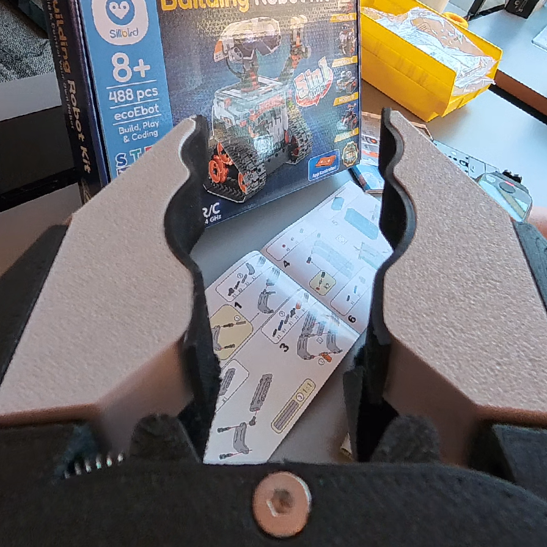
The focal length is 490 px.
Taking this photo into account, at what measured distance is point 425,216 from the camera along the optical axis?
9.2cm

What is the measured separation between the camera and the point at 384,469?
0.059 metres

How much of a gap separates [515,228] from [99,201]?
80mm

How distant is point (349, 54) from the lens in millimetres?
503

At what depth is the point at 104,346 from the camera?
0.249 ft

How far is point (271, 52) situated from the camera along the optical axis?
0.431m

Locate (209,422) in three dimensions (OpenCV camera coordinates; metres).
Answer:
(-0.043, 0.097, 0.385)

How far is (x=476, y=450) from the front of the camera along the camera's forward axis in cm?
7.0

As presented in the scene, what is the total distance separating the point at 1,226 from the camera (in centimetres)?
43.3

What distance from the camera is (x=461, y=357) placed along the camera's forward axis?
0.072 meters

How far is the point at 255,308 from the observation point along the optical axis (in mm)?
439

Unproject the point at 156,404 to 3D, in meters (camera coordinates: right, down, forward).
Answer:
(-0.016, 0.017, 0.076)

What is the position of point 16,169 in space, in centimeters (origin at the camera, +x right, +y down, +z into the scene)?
(-24.5, -10.5, 47.3)
